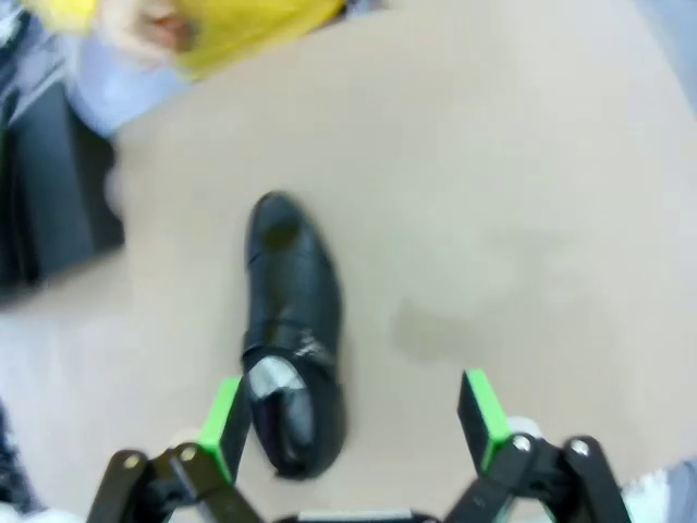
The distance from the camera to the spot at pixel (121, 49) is 34cm.
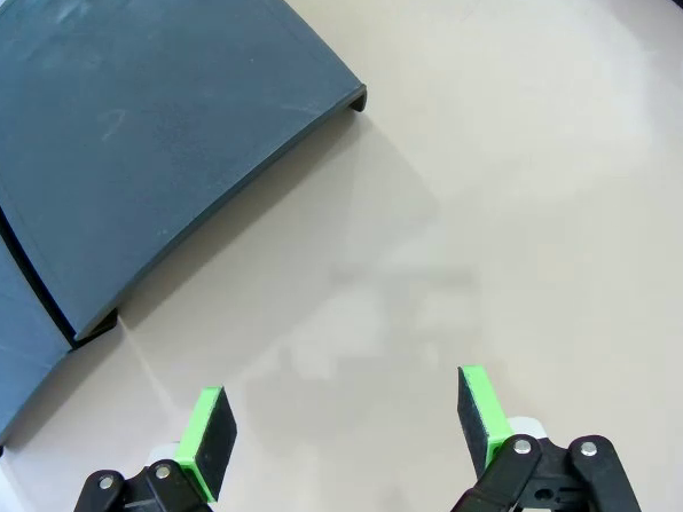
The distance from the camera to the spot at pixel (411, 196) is 25cm.
